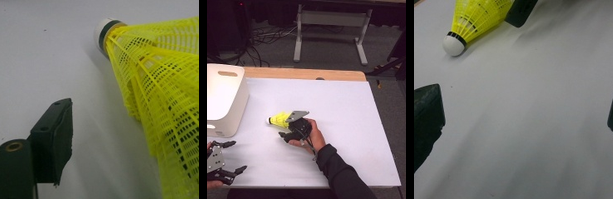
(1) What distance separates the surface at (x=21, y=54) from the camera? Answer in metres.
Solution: 0.153 meters
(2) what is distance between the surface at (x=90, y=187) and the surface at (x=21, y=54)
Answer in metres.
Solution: 0.118 meters
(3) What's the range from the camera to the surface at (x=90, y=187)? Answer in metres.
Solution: 0.101 meters
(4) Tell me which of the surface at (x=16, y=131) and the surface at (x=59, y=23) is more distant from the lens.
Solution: the surface at (x=59, y=23)
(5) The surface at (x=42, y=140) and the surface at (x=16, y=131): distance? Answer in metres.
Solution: 0.064 meters
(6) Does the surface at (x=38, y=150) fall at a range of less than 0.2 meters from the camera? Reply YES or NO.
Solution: YES
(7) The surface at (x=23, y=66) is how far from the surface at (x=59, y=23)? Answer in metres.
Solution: 0.058 meters
